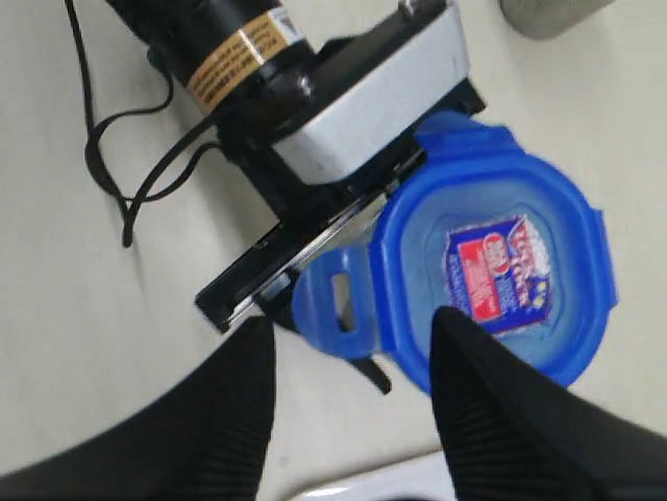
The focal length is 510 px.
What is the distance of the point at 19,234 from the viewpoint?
29.9 cm

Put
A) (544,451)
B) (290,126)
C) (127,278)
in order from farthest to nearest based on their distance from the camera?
(127,278), (290,126), (544,451)

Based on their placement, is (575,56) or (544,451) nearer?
(544,451)

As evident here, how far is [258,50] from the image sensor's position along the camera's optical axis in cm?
17.7

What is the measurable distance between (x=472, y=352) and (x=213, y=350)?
24.8 cm

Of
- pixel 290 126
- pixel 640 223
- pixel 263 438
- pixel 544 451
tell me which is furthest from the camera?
pixel 640 223

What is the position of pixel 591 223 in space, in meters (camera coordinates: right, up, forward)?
(0.088, 0.002, 0.177)

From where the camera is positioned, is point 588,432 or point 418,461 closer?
point 588,432

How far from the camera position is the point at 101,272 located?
0.305 meters

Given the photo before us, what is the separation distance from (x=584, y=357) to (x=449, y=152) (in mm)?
81

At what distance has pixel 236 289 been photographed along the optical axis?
0.740 feet

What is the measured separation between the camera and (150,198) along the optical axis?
0.311 m

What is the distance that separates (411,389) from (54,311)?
0.223 meters

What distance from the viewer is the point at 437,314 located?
113 mm

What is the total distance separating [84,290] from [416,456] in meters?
0.229

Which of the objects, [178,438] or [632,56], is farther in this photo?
[632,56]

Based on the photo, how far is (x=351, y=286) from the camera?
0.173 meters

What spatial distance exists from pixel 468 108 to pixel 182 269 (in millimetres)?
194

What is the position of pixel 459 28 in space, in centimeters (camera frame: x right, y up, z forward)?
(4.1, 6.6, 17.0)

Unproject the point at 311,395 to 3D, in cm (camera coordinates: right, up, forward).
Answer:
(-1.4, -10.5, 32.5)

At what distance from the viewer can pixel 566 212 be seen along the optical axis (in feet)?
0.582

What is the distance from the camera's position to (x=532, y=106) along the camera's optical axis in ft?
1.249

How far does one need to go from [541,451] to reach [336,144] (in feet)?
0.380
